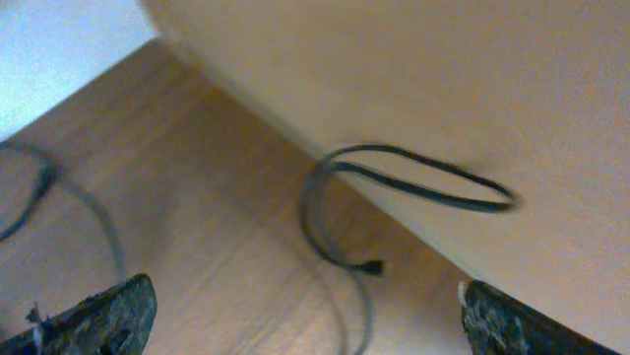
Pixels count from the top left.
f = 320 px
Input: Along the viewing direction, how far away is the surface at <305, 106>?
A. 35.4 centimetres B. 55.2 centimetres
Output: A.
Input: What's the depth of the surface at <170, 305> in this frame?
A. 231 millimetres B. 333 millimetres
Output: B.
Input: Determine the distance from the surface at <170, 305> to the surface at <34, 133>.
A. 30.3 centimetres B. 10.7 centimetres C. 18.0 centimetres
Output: A.
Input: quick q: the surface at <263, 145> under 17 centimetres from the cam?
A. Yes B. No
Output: B.
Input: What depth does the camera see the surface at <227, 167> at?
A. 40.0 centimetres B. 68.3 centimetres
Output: A.
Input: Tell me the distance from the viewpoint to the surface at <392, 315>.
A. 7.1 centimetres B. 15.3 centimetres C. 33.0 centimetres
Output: C.
